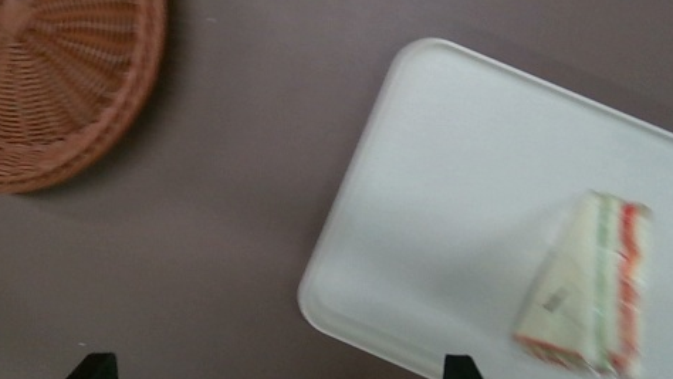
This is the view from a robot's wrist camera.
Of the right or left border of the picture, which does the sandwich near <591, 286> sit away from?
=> left
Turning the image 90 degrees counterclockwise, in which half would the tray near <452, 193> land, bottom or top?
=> top
